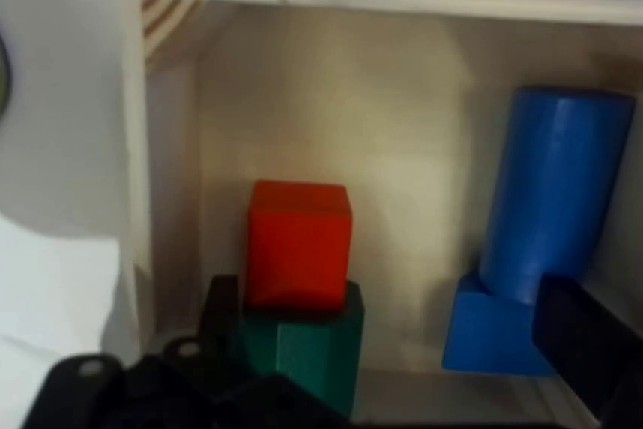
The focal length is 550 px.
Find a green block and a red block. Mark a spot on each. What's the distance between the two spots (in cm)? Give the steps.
Green block: pixel (301, 345), depth: about 15.9 cm
Red block: pixel (301, 215), depth: about 15.7 cm
Gap across the image: about 3.7 cm
Depth gap = 15.9 - 15.7 = 0.2 cm
Total distance = sqrt(gap across the image^2 + depth gap^2) = sqrt(3.7^2 + 0.2^2) = 3.7 cm
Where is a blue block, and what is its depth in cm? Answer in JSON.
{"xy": [491, 346], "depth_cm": 17.4}
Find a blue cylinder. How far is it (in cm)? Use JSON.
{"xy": [567, 121], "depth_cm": 14.7}
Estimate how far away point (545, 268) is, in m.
0.158
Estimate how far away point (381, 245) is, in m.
0.191
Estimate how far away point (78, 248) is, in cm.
20.1
